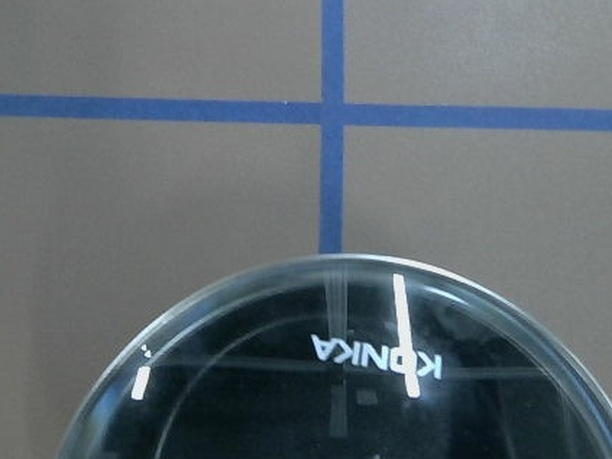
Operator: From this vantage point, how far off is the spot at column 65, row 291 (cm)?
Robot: About 29.0 centimetres
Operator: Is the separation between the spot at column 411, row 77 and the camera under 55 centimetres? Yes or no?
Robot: Yes
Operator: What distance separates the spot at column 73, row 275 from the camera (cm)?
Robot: About 29.1 centimetres
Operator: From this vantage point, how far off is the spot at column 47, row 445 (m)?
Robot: About 0.280 metres
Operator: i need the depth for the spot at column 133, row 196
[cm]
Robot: About 29.6 centimetres
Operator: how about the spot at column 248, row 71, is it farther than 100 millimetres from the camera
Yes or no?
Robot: Yes
